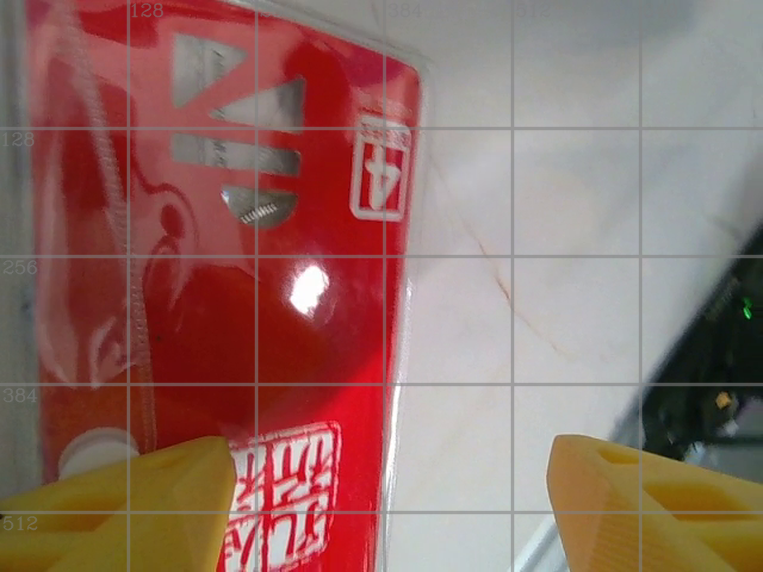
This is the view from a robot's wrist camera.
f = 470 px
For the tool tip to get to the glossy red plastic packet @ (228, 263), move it 0.032 m to the left, 0.036 m up and 0.015 m forward.
